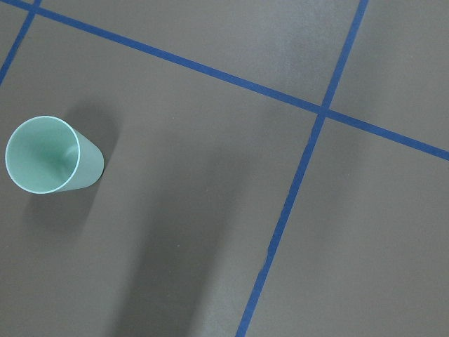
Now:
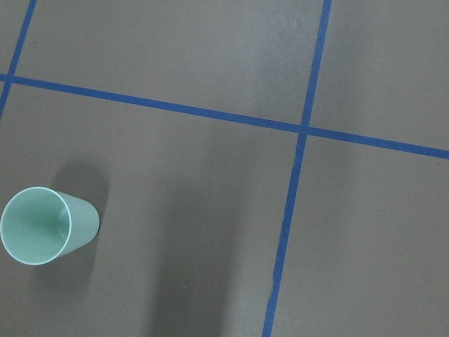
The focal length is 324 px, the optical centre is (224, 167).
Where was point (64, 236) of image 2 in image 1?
[65, 174]
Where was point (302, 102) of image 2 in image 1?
[326, 84]
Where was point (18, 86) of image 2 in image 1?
[41, 18]
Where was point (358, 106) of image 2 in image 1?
[381, 97]
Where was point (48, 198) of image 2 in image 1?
[58, 131]
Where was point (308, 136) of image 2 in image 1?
[326, 118]
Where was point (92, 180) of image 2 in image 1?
[103, 125]
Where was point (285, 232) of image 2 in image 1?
[287, 209]
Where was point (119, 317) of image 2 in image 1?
[108, 265]
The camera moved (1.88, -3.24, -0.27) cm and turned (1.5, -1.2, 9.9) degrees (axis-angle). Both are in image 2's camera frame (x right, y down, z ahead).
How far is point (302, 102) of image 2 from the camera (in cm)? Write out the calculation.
In image 1: (326, 84)
Lens distortion: small
Corrected for the turn = (326, 84) rotated by (-1.5, 1.2, -9.9) degrees = (318, 76)
Parallax in y = 76 - 102 = -26 px
Pixels from centre = 76 - 167 = -91 px
Depth = (focal length * move down - pixels from centre * move ahead) / parallax = (324 * (-3.24) - (-91) * (-0.27)) / (-26) = (-1049.76 - 24.57) / (-26) = -1074.33 / (-26) = 41.3 cm
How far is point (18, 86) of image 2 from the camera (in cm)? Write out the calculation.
In image 1: (41, 18)
Lens distortion: small
Corrected for the turn = (41, 18) rotated by (-1.5, 1.2, -9.9) degrees = (30, 62)
Parallax in y = 62 - 86 = -24 px
Pixels from centre = 62 - 167 = -105 px
Depth = (focal length * move down - pixels from centre * move ahead) / parallax = (324 * (-3.24) - (-105) * (-0.27)) / (-24) = (-1049.76 - 28.35) / (-24) = -1078.11 / (-24) = 44.9 cm
